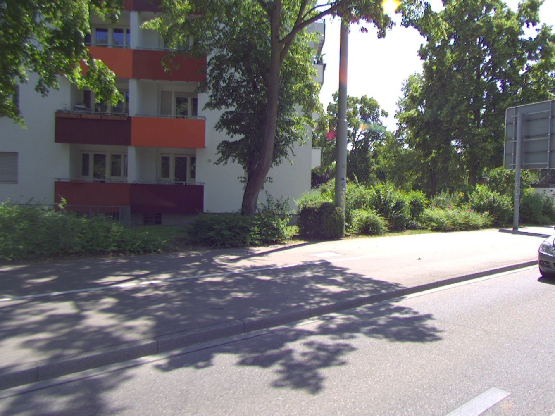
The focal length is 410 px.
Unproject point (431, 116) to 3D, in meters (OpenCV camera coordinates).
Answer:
(11.02, -6.31, 28.52)

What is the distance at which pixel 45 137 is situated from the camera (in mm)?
17513

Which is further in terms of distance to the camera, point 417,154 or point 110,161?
point 417,154

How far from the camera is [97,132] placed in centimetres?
1718

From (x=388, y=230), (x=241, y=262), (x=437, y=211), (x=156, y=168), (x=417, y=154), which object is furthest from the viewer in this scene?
(x=417, y=154)

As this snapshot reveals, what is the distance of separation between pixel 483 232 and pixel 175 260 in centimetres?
1255

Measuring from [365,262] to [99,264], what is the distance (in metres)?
5.11

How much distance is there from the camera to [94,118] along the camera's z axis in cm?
1712

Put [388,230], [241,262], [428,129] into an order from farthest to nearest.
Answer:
1. [428,129]
2. [388,230]
3. [241,262]

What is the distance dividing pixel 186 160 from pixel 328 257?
1114 centimetres

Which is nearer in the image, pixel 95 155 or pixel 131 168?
pixel 131 168

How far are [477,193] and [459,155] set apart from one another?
14.1 metres

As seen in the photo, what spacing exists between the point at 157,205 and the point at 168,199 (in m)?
0.49

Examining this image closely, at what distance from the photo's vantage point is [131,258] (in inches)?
330

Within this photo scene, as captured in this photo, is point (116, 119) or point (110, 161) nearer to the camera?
point (116, 119)

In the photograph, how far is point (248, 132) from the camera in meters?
12.4

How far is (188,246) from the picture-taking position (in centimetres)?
1019

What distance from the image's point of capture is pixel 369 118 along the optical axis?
5286 cm

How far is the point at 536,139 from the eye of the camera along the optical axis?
59.3ft

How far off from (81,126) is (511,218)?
21.1 meters

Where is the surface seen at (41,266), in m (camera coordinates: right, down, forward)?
(-4.06, 0.97, 7.45)

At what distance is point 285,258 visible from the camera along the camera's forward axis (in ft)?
28.9

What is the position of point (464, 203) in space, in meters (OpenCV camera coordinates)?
(9.05, -0.19, 19.20)
